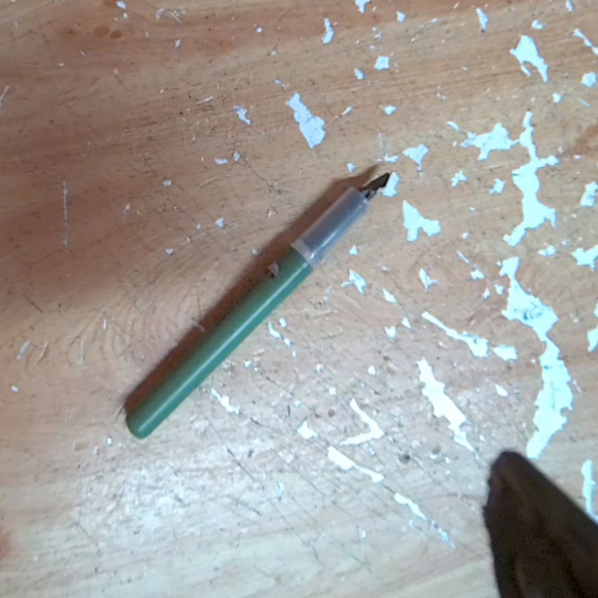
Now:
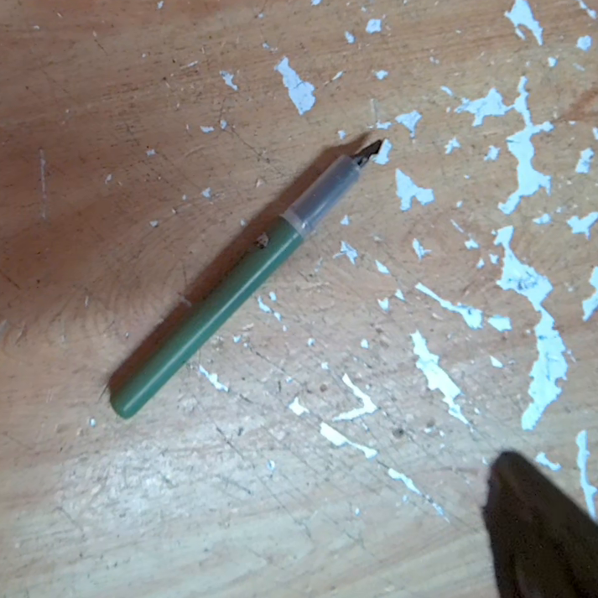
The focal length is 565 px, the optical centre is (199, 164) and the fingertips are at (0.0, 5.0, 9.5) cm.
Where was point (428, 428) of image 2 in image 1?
[434, 455]
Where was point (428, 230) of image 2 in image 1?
[434, 260]
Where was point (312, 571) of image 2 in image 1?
[319, 592]
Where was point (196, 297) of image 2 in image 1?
[209, 322]
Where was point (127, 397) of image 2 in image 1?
[142, 418]
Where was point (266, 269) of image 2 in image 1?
[276, 297]
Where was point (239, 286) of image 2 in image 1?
[250, 313]
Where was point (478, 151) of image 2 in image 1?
[484, 184]
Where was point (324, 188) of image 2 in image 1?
[333, 219]
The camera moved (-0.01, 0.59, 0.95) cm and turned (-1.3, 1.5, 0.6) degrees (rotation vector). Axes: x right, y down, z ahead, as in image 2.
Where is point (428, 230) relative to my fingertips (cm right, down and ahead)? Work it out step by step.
In image 1: (434, 260)
Lens distortion: small, but non-square pixels can throw off triangulation
Depth ≈ 20.8 cm
Right of the camera = (x - centre x) × depth / focal length = (428 - 199) × 20.8 / 565 = 8.4 cm
Down from the camera = (y - centre y) × depth / focal length = (230 - 164) × 20.8 / 565 = 2.4 cm
Offset = (right, down, depth) - fingertips = (8.4, 2.4, 20.8) - (0.0, 5.0, 9.5) = (8.4, -2.6, 11.3) cm
If I closed now, would that point be between the fingertips? no
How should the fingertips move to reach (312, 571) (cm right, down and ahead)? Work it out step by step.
In image 1: (319, 592)
Lens distortion: small
Corrected for the turn = (319, 592) rotated by (1.3, -1.5, -0.6) degrees = (306, 569)
Disparity in x = 306 - 312 = -6 px, too small to triangulate
Depth ≈ 19.5 cm
Right of the camera ≈ 3.9 cm
Down from the camera ≈ 13.2 cm
Offset = (right, down, depth) - fingertips = (3.9, 13.2, 19.5) - (0.0, 5.0, 9.5) = (3.9, 8.2, 10.0) cm
If I closed now, would that point be between the fingertips? no
